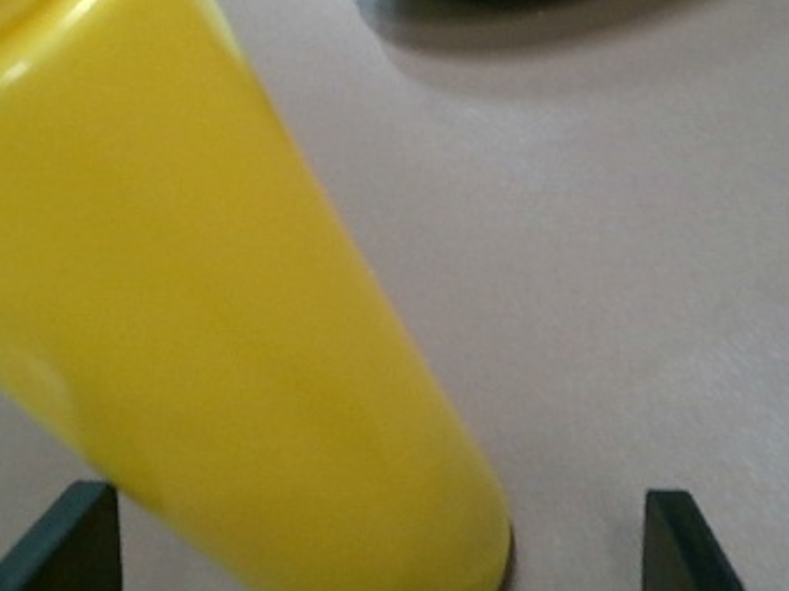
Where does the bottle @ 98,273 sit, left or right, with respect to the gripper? I'm going with left.
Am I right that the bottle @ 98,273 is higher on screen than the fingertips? Yes.
